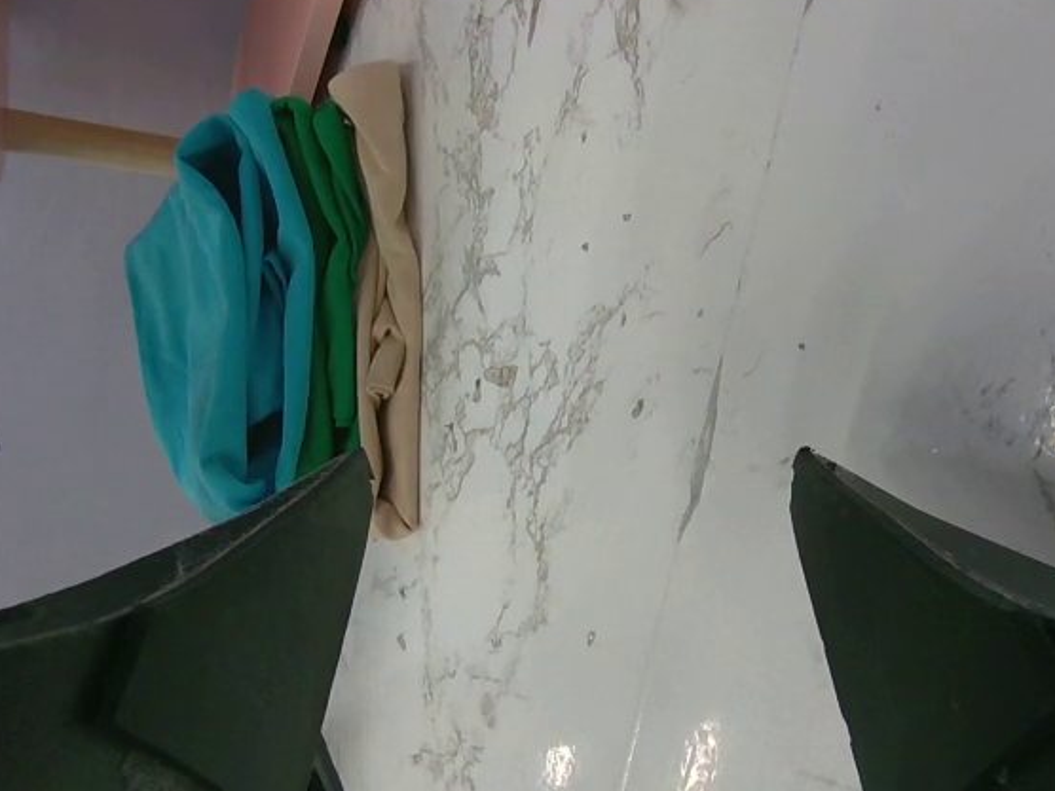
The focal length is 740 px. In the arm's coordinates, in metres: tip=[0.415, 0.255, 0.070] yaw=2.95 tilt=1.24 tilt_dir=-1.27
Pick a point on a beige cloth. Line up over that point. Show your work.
Beige cloth: at (363, 91)
Where the gripper would land: (766, 467)
Offset right in the image ≈ -0.212 m
Offset up in the image ≈ 0.178 m
Image right, in the arm's axes = (cos(yaw), sin(yaw)) = (cos(2.95), sin(2.95)) = (-0.982, 0.190)
Image up, in the arm's axes = (-sin(yaw), cos(yaw)) = (-0.190, -0.982)
Move = offset right · image right + offset up · image up = -0.212 · (-0.982, 0.190) + 0.178 · (-0.190, -0.982) = (0.174, -0.215) m
Target = tip + move = (0.415, 0.255) + (0.174, -0.215) = (0.589, 0.040) m
Length of the move = √(0.174² + (-0.215)²) = 0.277 m
Lined up to begin with (within 0.02 m)? 0.277 ≥ 0.02, so no
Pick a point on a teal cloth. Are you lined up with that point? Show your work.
Teal cloth: at (221, 270)
Where the gripper would land: (766, 467)
Offset right in the image ≈ -0.248 m
Offset up in the image ≈ 0.090 m
Image right, in the arm's axes = (cos(yaw), sin(yaw)) = (cos(2.95), sin(2.95)) = (-0.982, 0.190)
Image up, in the arm's axes = (-sin(yaw), cos(yaw)) = (-0.190, -0.982)
Move = offset right · image right + offset up · image up = -0.248 · (-0.982, 0.190) + 0.090 · (-0.190, -0.982) = (0.226, -0.136) m
Target = tip + move = (0.415, 0.255) + (0.226, -0.136) = (0.641, 0.119) m
Length of the move = √(0.226² + (-0.136)²) = 0.264 m
Lined up (within 0.02 m)? 0.264 ≥ 0.02, so no
